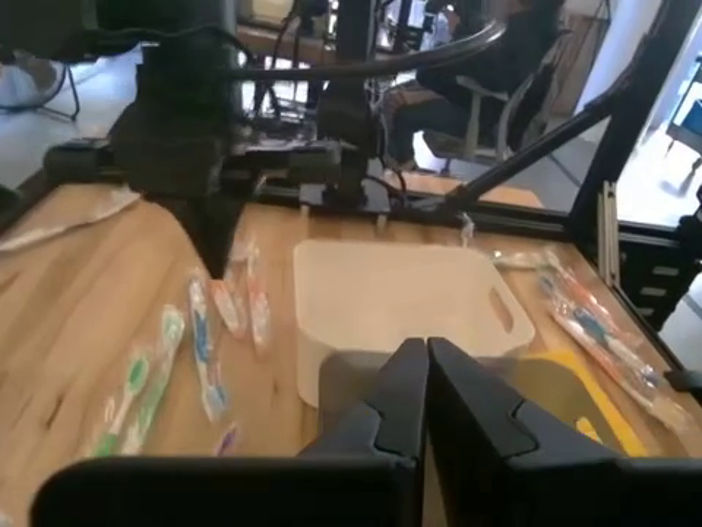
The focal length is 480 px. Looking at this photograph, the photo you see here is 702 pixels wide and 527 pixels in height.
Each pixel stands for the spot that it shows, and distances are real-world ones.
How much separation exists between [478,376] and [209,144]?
0.712ft

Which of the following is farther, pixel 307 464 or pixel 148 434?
pixel 148 434

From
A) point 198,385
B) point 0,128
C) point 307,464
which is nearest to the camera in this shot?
point 307,464

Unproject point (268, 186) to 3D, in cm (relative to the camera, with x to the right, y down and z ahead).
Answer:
(-11.8, -11.1, 69.7)

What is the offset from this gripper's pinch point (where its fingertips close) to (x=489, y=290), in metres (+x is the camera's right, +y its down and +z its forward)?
(0.118, 0.007, 0.351)

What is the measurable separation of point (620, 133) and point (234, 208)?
1.866ft

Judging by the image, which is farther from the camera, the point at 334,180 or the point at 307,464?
the point at 334,180

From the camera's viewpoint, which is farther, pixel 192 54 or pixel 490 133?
pixel 490 133

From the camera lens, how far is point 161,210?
629 mm

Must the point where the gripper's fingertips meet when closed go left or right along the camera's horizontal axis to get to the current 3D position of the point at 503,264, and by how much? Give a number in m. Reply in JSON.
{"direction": "right", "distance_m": 0.193}

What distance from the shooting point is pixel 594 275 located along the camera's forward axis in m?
0.655

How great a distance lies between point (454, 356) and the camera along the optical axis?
92mm

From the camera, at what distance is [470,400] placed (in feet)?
0.236

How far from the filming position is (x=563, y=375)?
362mm

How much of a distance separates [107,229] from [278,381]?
12.13 inches

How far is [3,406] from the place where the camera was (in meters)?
0.362

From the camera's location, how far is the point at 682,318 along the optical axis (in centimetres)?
227.6

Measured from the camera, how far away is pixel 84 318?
44.8 cm

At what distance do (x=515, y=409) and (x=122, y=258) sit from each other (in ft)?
1.758

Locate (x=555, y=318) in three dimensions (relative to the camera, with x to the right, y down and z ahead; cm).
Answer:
(24.5, 6.6, 54.9)

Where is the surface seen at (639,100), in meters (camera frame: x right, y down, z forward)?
(0.391, -0.221, 0.608)

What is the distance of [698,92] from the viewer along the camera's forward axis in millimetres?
4286

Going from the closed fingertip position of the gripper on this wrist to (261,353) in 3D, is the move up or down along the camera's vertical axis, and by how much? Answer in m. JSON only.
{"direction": "down", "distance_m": 0.062}

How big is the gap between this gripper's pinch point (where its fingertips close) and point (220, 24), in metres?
0.250

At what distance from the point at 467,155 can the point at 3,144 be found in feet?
8.125

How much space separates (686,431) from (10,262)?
2.254ft

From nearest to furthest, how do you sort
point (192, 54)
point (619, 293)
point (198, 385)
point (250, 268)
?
point (192, 54) → point (198, 385) → point (250, 268) → point (619, 293)
